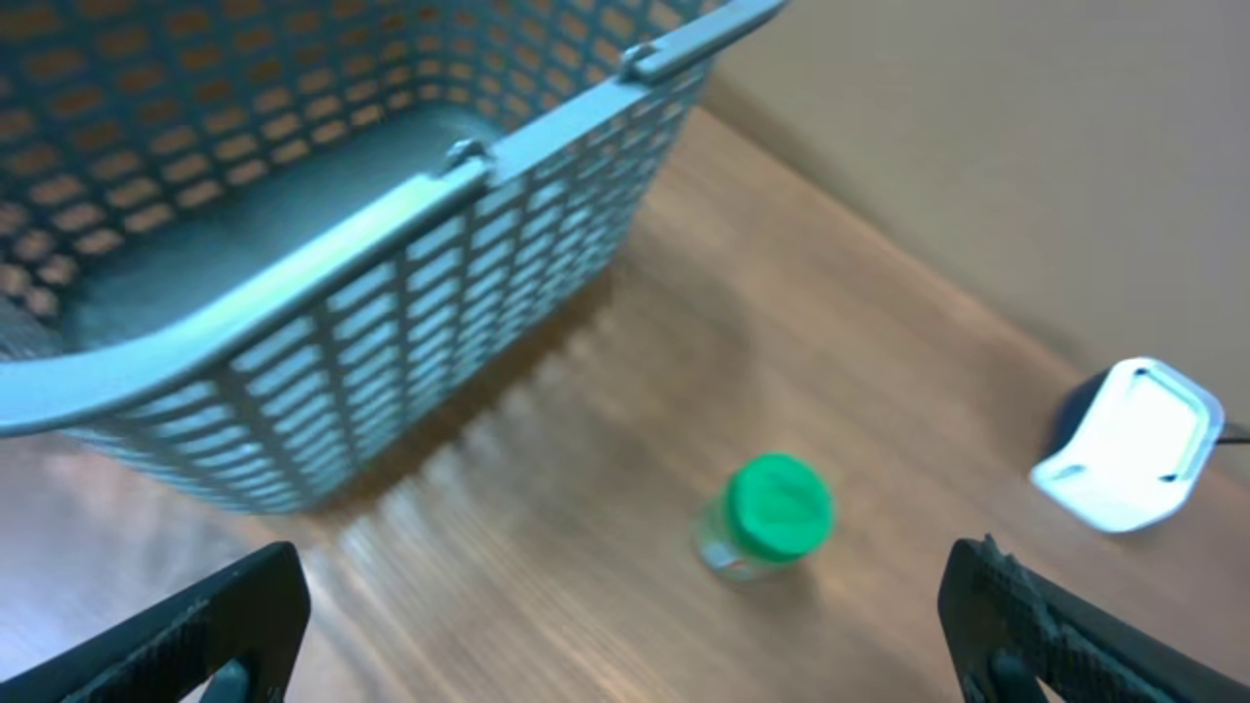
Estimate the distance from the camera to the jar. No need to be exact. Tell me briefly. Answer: The jar sits about 388 mm away.
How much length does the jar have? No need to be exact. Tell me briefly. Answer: Around 97 mm, longest side.
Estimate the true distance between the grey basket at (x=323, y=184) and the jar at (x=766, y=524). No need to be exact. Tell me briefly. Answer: Straight line: 434 mm.
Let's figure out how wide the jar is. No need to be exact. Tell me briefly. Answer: Somewhere near 61 mm.
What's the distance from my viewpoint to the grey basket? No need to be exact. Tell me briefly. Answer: Estimated at 518 mm.
